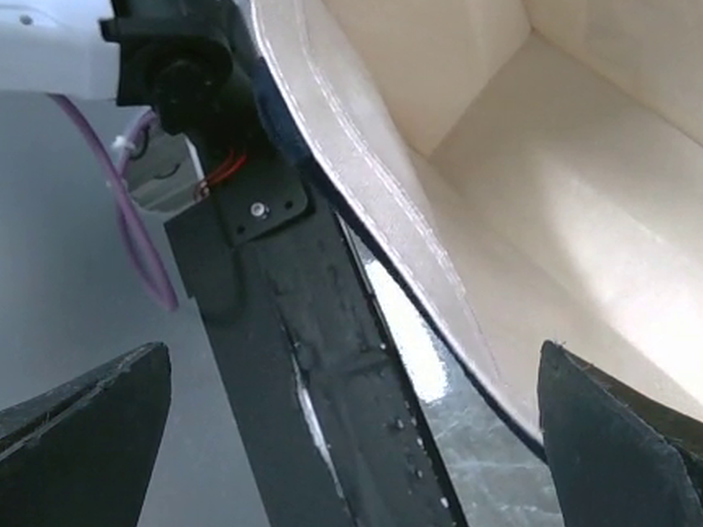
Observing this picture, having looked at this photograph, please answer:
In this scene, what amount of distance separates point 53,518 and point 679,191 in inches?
14.94

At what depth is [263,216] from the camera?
46.2 cm

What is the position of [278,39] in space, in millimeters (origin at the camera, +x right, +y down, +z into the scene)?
(-22, -68, 197)

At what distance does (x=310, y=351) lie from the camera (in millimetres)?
438

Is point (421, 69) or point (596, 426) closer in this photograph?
point (596, 426)

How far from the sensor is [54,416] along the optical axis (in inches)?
3.91

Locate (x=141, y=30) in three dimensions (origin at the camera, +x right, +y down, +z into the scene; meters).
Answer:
(-0.113, -0.126, 0.351)

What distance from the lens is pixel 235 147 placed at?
1.563ft

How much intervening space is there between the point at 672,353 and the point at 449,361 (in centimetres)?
13.2

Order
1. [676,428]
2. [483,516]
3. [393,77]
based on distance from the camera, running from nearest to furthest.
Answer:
[676,428]
[393,77]
[483,516]

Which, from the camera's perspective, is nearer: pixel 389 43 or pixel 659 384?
pixel 389 43

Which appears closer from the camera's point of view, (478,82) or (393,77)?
(393,77)

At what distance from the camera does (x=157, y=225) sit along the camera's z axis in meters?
0.50

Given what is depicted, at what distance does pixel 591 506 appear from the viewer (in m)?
0.11

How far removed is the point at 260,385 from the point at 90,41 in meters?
0.24

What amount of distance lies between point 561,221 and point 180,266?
27.6cm

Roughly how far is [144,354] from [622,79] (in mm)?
358

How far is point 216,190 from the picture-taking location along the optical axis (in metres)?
0.48

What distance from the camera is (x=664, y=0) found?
301mm

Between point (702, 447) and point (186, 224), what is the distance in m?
0.45

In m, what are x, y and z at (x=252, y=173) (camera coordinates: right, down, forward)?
(-0.073, -0.066, 0.476)

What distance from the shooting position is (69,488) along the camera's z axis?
10.3 centimetres

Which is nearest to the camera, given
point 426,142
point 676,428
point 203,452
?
point 676,428
